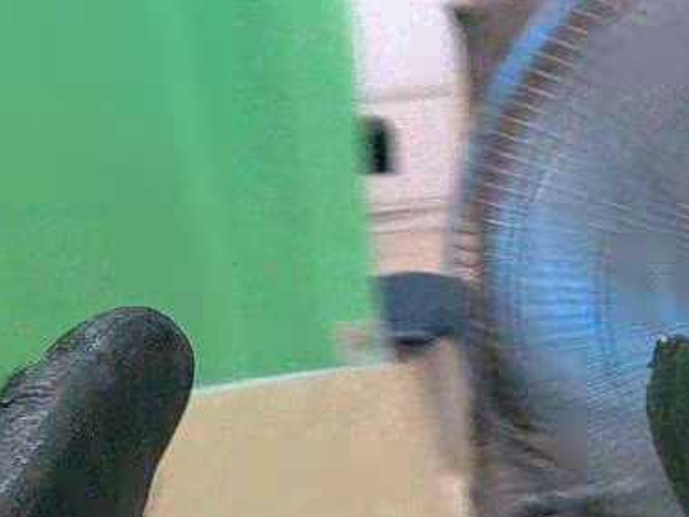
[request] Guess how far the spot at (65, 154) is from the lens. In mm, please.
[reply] about 342 millimeters
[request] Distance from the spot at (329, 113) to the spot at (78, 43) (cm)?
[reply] about 11.2 centimeters
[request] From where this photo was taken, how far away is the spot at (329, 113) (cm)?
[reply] about 34.2 centimeters
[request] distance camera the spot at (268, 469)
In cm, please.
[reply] about 33.1 centimeters
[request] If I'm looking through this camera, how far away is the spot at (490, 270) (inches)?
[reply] about 16.9 inches
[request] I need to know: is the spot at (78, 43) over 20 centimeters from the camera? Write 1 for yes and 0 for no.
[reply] 1
